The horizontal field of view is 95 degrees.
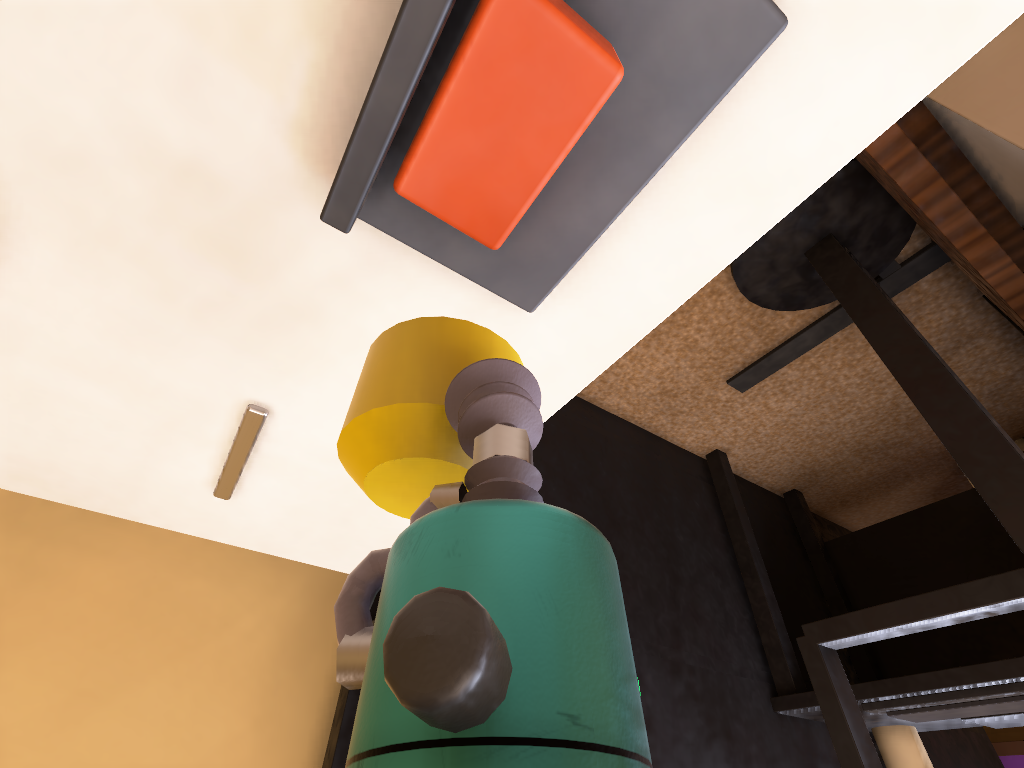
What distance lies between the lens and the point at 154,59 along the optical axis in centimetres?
21.7

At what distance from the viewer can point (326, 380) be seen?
0.374 metres

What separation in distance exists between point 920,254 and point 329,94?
127.9 centimetres

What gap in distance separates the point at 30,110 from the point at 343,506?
401 mm

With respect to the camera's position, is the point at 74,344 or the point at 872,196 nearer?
the point at 74,344

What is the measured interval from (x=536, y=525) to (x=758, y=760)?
1.353 meters

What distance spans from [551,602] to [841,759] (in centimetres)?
85.3

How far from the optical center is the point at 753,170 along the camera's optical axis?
0.809 ft

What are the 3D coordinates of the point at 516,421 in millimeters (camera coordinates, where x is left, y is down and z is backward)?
(-1, 8, -105)

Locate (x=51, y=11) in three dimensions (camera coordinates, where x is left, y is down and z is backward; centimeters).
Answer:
(20.1, -16.2, -20.5)

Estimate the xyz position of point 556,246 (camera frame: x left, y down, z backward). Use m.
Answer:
(-0.025, -0.076, -0.262)

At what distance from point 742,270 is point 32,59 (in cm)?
113.4

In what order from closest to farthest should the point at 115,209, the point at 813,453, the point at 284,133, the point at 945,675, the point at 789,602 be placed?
1. the point at 284,133
2. the point at 115,209
3. the point at 945,675
4. the point at 789,602
5. the point at 813,453

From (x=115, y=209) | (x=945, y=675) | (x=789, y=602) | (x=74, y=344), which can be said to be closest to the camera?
(x=115, y=209)

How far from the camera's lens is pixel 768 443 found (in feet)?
5.167

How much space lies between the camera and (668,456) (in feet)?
4.998

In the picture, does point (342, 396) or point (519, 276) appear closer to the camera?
point (519, 276)

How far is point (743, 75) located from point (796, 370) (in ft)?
4.353

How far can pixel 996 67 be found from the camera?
54.5cm

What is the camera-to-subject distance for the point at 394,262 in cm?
29.3

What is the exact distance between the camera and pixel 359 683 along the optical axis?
74mm

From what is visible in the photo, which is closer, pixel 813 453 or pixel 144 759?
pixel 144 759

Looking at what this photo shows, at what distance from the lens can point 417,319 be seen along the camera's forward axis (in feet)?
0.475
